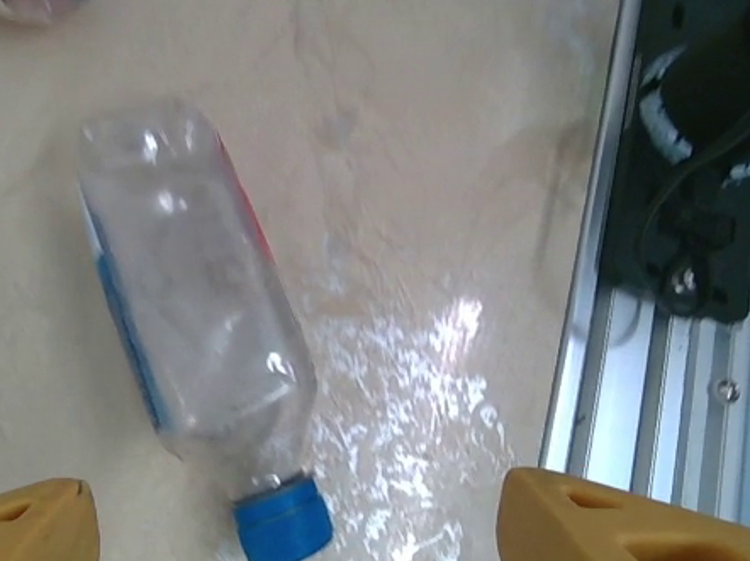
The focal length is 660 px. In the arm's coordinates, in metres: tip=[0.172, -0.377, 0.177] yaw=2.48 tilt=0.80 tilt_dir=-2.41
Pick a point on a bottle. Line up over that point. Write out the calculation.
Bottle: at (216, 348)
Spot straight below the gripper: (220, 491)
Offset right in the image: about -0.004 m
Offset up in the image: about 0.044 m
Image right, in the arm's axes = (cos(yaw), sin(yaw)) = (cos(2.48), sin(2.48)) = (-0.789, 0.614)
Image up, in the arm's axes = (-sin(yaw), cos(yaw)) = (-0.614, -0.789)
Move = offset right * image right + offset up * image up = -0.004 * (-0.789, 0.614) + 0.044 * (-0.614, -0.789) = (-0.024, -0.037) m
New position = tip + move = (0.172, -0.377) + (-0.024, -0.037) = (0.148, -0.414) m
Distance to move = sqrt((-0.024)^2 + (-0.037)^2) = 0.044 m
Lined up already (within 0.02 m)? 0.044 >= 0.02, so no
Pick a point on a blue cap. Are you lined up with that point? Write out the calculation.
Blue cap: at (284, 526)
Spot straight below the gripper: (220, 491)
Offset right in the image: about 0.019 m
Offset up in the image: about -0.010 m
Image right, in the arm's axes = (cos(yaw), sin(yaw)) = (cos(2.48), sin(2.48)) = (-0.789, 0.614)
Image up, in the arm's axes = (-sin(yaw), cos(yaw)) = (-0.614, -0.789)
Move = offset right * image right + offset up * image up = 0.019 * (-0.789, 0.614) + (-0.010) * (-0.614, -0.789) = (-0.009, 0.020) m
New position = tip + move = (0.172, -0.377) + (-0.009, 0.020) = (0.163, -0.357) m
Distance to move = sqrt((-0.009)^2 + 0.020^2) = 0.022 m
Lined up (within 0.02 m)? 0.022 >= 0.02, so no
